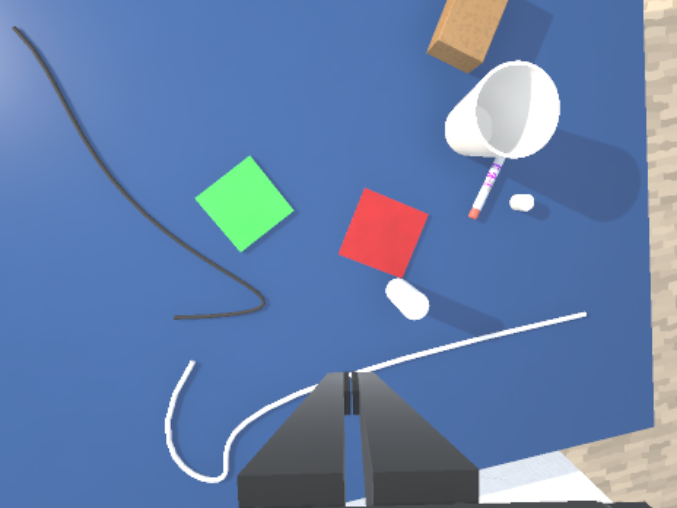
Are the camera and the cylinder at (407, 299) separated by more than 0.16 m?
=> Yep.
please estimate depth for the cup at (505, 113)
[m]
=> 0.370 m.
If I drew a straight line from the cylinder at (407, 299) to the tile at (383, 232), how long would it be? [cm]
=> 8.5 cm.
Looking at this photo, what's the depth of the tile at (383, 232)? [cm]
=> 39.8 cm.
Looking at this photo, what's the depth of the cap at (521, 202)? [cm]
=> 39.6 cm.
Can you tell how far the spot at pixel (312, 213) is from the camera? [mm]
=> 390 mm.
